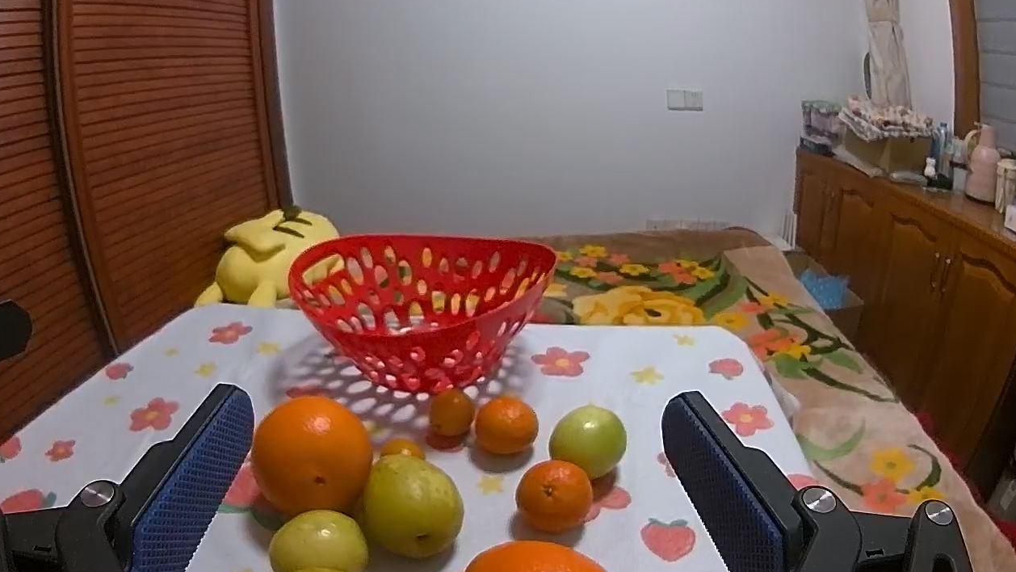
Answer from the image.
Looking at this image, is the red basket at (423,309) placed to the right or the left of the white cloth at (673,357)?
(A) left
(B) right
A
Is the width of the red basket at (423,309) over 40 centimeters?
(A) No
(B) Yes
A
